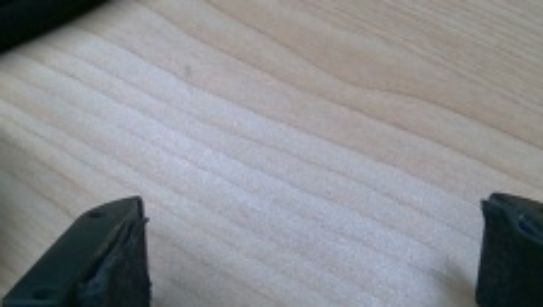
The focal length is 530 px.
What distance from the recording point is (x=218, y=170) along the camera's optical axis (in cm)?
12.3

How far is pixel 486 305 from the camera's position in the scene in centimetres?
10.2

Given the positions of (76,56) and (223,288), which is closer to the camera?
(223,288)

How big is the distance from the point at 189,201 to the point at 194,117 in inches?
0.94

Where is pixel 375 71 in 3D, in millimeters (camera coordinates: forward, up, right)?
(141, 21, 27)

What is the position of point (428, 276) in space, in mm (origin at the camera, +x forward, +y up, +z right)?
(109, -26, 33)

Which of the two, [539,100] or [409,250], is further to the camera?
[539,100]

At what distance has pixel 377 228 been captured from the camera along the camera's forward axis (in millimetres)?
115

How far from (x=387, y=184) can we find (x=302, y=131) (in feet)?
0.079

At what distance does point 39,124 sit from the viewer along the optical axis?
129 mm

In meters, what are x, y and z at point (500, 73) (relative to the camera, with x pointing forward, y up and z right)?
(0.141, 0.021, 0.061)

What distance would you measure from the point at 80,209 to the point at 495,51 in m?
0.115

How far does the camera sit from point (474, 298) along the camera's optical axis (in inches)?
4.19

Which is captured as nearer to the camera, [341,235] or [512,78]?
[341,235]

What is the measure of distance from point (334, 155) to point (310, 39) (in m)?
0.038

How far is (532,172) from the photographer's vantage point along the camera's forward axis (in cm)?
12.4

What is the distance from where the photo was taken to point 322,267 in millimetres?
110

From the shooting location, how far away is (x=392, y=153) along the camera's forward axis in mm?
126

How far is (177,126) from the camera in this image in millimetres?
129

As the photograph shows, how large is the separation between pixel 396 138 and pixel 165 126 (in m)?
0.057

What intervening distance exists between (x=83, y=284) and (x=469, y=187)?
90mm
